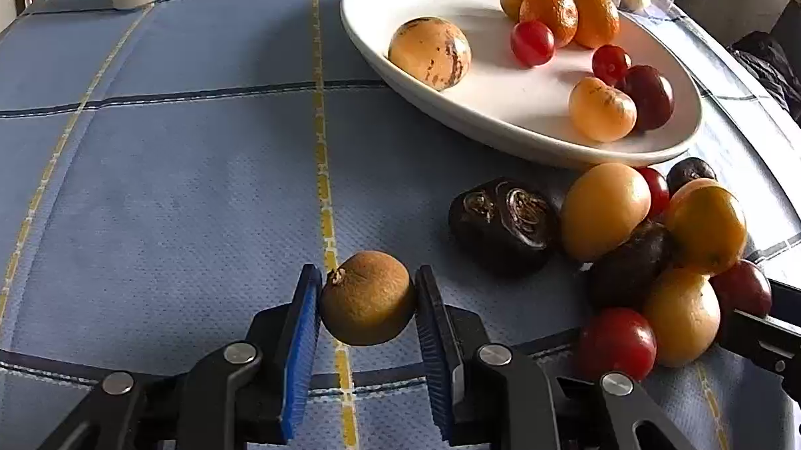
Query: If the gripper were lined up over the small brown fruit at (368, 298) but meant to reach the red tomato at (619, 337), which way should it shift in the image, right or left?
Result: Right.
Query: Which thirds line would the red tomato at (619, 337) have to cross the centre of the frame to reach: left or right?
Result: Left.
